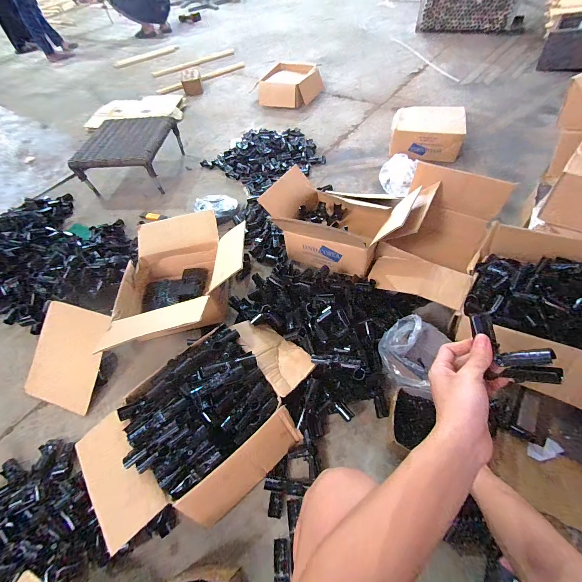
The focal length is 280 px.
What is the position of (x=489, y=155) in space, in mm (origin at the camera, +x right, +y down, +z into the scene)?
(1007, -687, 1444)

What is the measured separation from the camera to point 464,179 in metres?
0.977

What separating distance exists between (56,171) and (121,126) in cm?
53.2

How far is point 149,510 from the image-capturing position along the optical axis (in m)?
0.593

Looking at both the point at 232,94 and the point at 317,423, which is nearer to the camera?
the point at 317,423

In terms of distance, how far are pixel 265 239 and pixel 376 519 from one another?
1.022 meters

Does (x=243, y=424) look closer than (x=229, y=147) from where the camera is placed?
Yes

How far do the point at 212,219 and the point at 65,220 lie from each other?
2.746 feet

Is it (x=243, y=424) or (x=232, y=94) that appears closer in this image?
(x=243, y=424)

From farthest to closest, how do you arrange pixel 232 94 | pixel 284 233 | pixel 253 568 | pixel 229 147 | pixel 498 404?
pixel 232 94
pixel 229 147
pixel 284 233
pixel 498 404
pixel 253 568

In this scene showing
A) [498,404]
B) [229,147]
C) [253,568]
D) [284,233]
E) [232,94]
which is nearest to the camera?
[253,568]

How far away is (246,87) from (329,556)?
8.761ft

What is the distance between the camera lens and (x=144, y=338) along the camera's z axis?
0.983 meters

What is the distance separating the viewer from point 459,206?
1031 millimetres

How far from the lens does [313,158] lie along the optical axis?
1.577 m

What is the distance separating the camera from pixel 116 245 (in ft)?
3.985

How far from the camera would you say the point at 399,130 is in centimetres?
142.5

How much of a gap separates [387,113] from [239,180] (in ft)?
3.687

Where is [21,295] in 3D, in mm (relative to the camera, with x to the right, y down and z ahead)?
(-1061, 19, 1118)

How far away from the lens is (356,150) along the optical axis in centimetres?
159.5

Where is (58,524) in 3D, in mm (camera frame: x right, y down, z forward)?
(-557, 558, 680)

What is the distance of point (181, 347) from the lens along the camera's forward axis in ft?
3.127

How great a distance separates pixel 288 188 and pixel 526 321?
32.79 inches
